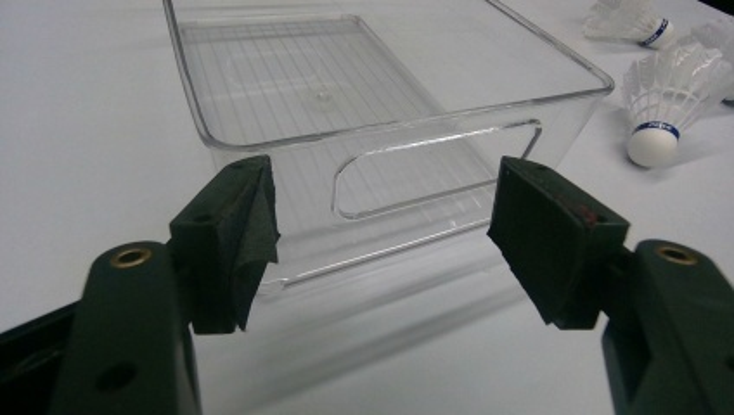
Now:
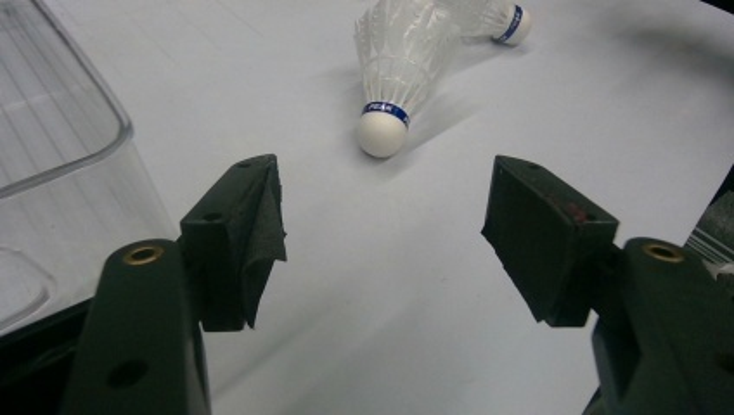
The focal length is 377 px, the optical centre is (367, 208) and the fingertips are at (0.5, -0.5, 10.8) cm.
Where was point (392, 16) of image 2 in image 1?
[680, 58]
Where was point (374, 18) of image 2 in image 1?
[661, 59]
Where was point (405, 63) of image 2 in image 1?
[688, 95]
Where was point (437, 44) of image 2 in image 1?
[717, 86]
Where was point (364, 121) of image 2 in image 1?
[640, 135]
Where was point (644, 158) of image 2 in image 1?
out of view
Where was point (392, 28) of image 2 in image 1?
[679, 68]
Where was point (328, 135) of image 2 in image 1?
[596, 144]
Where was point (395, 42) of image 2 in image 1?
[681, 79]
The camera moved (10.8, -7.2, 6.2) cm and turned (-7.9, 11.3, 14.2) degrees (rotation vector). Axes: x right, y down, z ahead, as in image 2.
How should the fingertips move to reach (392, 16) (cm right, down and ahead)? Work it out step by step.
In image 1: (680, 58)
Lens distortion: small
Without the rotation = (680, 58) rotated by (7.9, -11.3, -14.2) degrees = (541, -44)
Disparity in x = 541 − 392 = 149 px
Pixels from centre = 541 − 367 = 174 px
Depth = (focal length × move right − pixels from centre × move ahead) / disparity = (377 × 10.8 − 174 × 6.2) / 149 = (4071.6 − 1078.8) / 149 = 2992.8 / 149 = 20.1 cm
Right of the camera = (x − centre x) × depth / focal length = (392 − 367) × 20.1 / 377 = 1.3 cm
Down from the camera = (y − centre y) × depth / focal length = (16 − 208) × 20.1 / 377 = -10.2 cm
Offset = (right, down, depth) − fingertips = (1.3, -10.2, 20.1) − (0.5, -0.5, 10.8) = (0.8, -9.7, 9.3) cm
Would the fingertips close on that exact spot? no
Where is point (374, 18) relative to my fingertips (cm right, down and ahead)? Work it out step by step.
In image 1: (661, 59)
Lens distortion: small
Without the rotation = (661, 59) rotated by (7.9, -11.3, -14.2) degrees = (526, -41)
Disparity in x = 526 − 374 = 152 px
Pixels from centre = 526 − 367 = 159 px
Depth = (focal length × move right − pixels from centre × move ahead) / disparity = (377 × 10.8 − 159 × 6.2) / 152 = (4071.6 − 985.8) / 152 = 3085.8 / 152 = 20.3 cm
Right of the camera = (x − centre x) × depth / focal length = (374 − 367) × 20.3 / 377 = 0.4 cm
Down from the camera = (y − centre y) × depth / focal length = (18 − 208) × 20.3 / 377 = -10.2 cm
Offset = (right, down, depth) − fingertips = (0.4, -10.2, 20.3) − (0.5, -0.5, 10.8) = (-0.1, -9.7, 9.5) cm
Would the fingertips close on that exact spot? no
